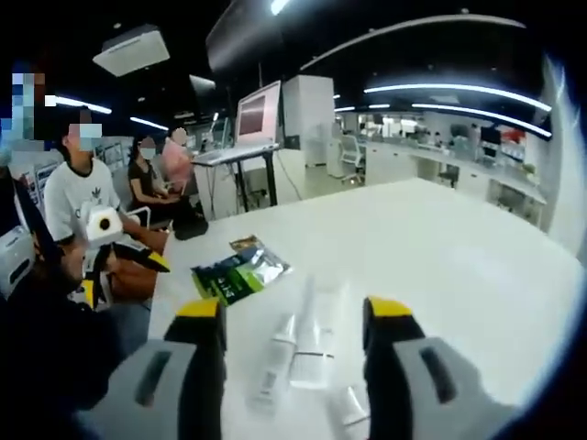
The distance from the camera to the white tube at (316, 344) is 17.1 centimeters.
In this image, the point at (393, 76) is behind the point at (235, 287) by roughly 300.4 centimeters.
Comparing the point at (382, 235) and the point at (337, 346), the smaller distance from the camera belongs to the point at (337, 346).
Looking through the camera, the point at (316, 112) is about 431.4 centimeters away.
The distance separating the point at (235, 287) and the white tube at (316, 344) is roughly 17.3 centimeters.
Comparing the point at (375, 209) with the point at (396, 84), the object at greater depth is the point at (396, 84).
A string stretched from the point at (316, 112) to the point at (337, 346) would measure 502.2 centimeters.
